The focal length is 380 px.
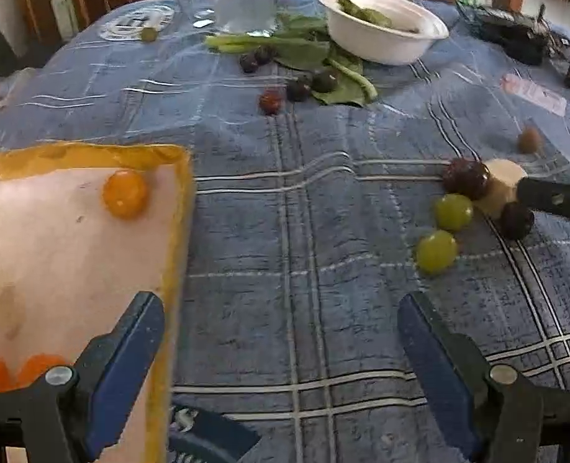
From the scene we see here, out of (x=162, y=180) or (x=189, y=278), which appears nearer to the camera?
(x=189, y=278)

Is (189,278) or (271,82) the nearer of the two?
(189,278)

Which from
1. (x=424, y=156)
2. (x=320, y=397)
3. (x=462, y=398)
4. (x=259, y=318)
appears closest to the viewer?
(x=462, y=398)

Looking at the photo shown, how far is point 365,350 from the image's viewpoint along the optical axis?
0.18 meters

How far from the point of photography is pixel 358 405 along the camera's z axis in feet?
0.54

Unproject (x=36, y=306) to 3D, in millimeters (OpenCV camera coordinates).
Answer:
(-159, 52, 205)

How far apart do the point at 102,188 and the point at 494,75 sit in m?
0.43

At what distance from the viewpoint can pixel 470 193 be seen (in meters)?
0.23

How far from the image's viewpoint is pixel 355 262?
0.22 meters

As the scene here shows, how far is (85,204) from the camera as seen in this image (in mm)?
257

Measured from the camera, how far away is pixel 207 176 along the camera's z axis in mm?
277

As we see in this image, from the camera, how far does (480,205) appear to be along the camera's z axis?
0.798ft

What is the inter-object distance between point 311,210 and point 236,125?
0.12 meters

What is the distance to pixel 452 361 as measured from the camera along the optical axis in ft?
0.25

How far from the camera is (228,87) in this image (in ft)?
1.18

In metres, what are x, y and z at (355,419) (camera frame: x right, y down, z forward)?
(0.033, 0.090, 0.163)

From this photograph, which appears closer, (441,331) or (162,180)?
(441,331)

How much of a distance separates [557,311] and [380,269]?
0.12 metres

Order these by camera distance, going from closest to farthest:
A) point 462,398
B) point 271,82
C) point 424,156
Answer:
point 462,398, point 424,156, point 271,82

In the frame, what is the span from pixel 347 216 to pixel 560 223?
171 millimetres

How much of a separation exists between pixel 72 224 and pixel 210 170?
11.3 centimetres

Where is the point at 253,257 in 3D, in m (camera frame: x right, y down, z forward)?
(-0.019, 0.016, 0.229)

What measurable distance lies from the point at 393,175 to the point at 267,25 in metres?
0.28
